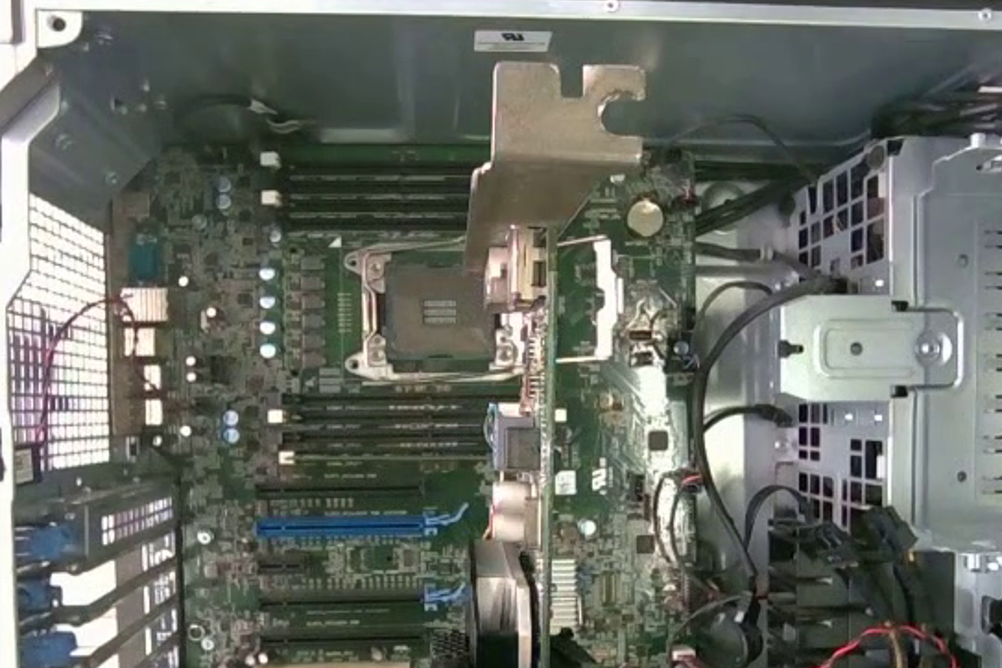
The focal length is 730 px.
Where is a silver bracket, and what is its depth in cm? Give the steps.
Pixel: (849, 347)
Edge pixels: (869, 296), (869, 401)
Size in pixels = 401 - 296 = 105 px
Actual size ~ 4.8 cm
Distance = focal length * actual size / size in pixels = 730 * 4.8 / 105 = 33.4 cm
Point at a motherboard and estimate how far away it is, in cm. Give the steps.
Pixel: (345, 403)
Edge pixels: (156, 445), (685, 429)
Size in pixels = sqrt((685 - 156)**2 + (445 - 429)**2) = 529 px
Actual size ~ 28.9 cm
Distance = focal length * actual size / size in pixels = 730 * 28.9 / 529 = 39.9 cm
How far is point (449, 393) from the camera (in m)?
0.40
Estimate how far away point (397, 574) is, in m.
0.40
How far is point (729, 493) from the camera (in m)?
0.42
